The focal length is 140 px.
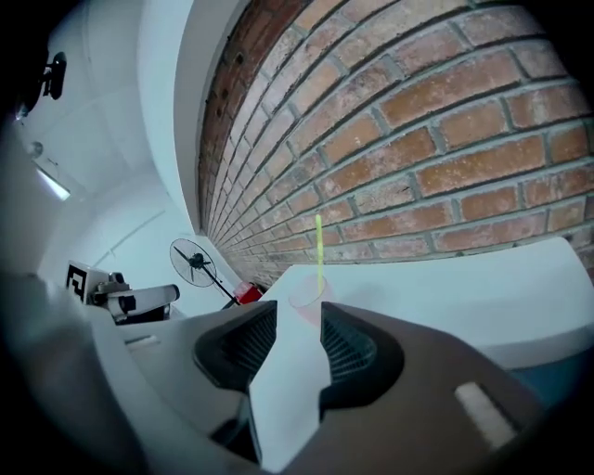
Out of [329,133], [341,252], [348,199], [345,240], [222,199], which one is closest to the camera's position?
[329,133]

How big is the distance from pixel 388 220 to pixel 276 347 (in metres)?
0.365

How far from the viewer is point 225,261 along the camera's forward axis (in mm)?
2285

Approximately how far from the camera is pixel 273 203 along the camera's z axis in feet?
1.456

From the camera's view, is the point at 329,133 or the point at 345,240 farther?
the point at 345,240

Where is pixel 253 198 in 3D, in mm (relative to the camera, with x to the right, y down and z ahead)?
(-170, -134, 504)

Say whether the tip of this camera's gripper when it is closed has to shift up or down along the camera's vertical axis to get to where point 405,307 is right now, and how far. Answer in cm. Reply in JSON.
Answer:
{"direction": "down", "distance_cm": 7.5}

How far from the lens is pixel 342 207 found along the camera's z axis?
29.6 cm

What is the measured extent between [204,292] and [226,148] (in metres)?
2.439

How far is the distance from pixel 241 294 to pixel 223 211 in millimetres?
831

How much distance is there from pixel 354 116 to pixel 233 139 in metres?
0.383

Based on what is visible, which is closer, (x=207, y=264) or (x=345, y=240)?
(x=345, y=240)

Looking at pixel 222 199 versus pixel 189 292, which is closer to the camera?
pixel 222 199

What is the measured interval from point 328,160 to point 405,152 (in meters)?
0.137

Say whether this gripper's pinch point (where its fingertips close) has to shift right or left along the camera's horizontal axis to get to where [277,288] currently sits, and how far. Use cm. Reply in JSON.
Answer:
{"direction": "left", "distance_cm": 7.2}

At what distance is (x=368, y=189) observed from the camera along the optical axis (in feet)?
0.779

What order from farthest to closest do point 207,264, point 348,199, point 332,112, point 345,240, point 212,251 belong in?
point 212,251, point 207,264, point 345,240, point 348,199, point 332,112

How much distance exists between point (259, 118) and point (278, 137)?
8.1 centimetres

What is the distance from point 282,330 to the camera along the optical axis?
1.008ft

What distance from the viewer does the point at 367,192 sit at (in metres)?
0.242

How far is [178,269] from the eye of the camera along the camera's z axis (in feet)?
5.318

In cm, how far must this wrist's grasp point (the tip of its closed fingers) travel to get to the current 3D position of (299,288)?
16.9

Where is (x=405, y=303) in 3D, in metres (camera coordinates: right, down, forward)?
(0.188, 0.123, 0.200)

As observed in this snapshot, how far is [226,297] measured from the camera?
216.7 cm

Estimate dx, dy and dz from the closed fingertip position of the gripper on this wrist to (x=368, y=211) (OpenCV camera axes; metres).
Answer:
(0.146, -0.098, 0.155)

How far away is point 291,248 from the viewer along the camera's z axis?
53.4 centimetres

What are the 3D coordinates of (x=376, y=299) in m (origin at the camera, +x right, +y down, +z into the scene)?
(0.154, 0.129, 0.245)
